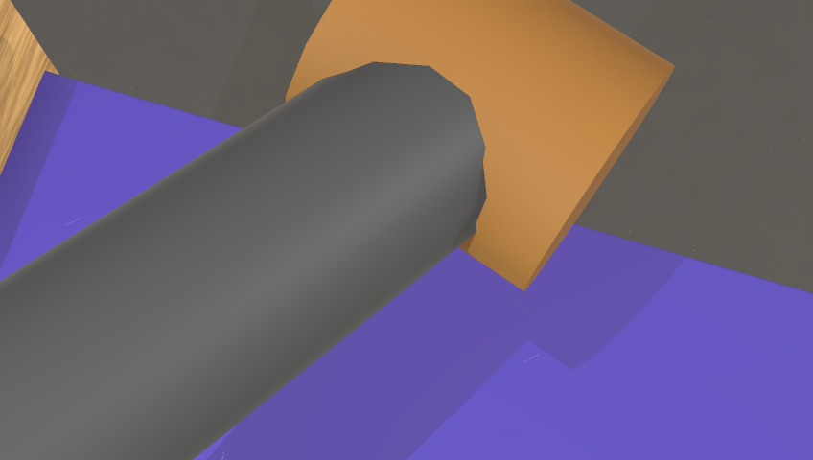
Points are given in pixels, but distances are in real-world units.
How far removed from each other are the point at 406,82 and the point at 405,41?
0.017 metres

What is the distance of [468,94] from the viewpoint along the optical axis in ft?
1.314

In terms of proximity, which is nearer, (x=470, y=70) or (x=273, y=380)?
(x=273, y=380)

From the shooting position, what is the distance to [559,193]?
396 mm

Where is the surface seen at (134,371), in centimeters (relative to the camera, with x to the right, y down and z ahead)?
(-7.7, 4.0, 32.3)

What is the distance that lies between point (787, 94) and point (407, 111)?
1367mm

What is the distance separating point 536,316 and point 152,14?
0.952 metres

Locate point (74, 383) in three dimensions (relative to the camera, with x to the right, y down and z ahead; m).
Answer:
(-0.091, 0.042, 0.314)

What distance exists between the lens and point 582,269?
92.6 centimetres

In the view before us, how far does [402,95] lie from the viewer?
39.3 centimetres

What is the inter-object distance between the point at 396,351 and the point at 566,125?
20.87 inches

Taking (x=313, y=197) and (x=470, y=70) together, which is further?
(x=470, y=70)

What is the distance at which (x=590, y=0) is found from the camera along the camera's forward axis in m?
1.670

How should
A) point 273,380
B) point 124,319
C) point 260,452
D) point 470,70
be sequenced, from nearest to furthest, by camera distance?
point 124,319 → point 273,380 → point 470,70 → point 260,452

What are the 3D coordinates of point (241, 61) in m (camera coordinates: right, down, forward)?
(-0.236, -0.240, 1.631)

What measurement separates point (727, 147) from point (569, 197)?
1.281 m

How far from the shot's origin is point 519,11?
0.411 m

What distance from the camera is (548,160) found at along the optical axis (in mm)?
396

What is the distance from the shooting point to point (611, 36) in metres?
0.420

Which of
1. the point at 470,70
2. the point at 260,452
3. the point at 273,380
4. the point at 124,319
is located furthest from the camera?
the point at 260,452

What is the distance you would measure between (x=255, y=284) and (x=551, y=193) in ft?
0.369

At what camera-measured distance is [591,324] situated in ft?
2.997

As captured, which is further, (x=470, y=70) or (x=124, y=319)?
(x=470, y=70)
